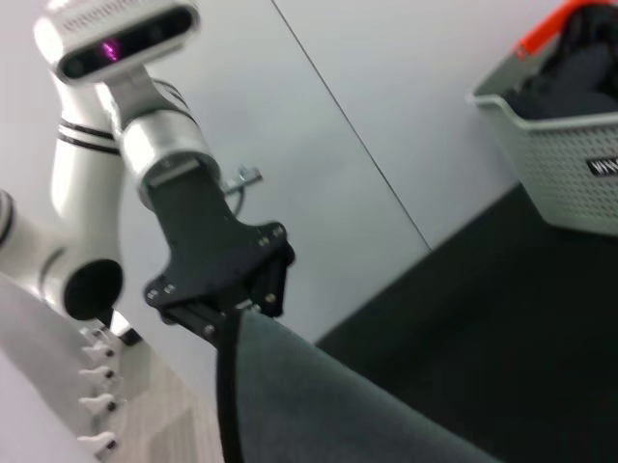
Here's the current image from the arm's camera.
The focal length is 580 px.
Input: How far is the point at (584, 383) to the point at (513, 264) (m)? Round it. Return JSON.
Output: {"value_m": 0.23}
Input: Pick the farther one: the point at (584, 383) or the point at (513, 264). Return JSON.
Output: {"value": "point at (513, 264)"}
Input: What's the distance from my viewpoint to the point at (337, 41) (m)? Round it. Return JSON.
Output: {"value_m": 0.79}
